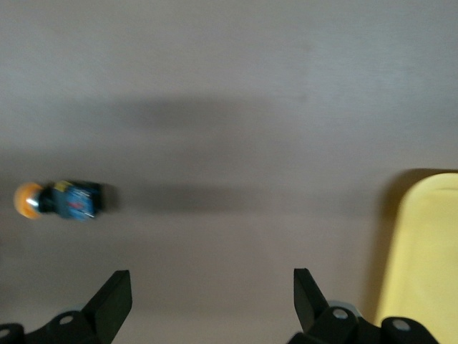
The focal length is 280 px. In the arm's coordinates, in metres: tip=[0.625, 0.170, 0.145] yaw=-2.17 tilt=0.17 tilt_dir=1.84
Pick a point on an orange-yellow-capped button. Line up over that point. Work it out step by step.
Orange-yellow-capped button: at (58, 199)
Where the gripper would land: (234, 194)
Offset right in the picture ≈ -0.188 m
Offset up in the picture ≈ 0.000 m
Picture right, in the arm's axes = (cos(yaw), sin(yaw)) = (cos(-2.17), sin(-2.17)) = (-0.564, -0.826)
Picture up, in the arm's axes = (-sin(yaw), cos(yaw)) = (0.826, -0.564)
Move = offset right × picture right + offset up × picture up = -0.188 × (-0.564, -0.826) + 0.000 × (0.826, -0.564) = (0.106, 0.155) m
Target = tip + move = (0.625, 0.170) + (0.106, 0.155) = (0.731, 0.325) m
Length of the move = √(0.106² + 0.155²) = 0.188 m
Lined up before the move (within 0.02 m)? 0.188 ≥ 0.02, so no
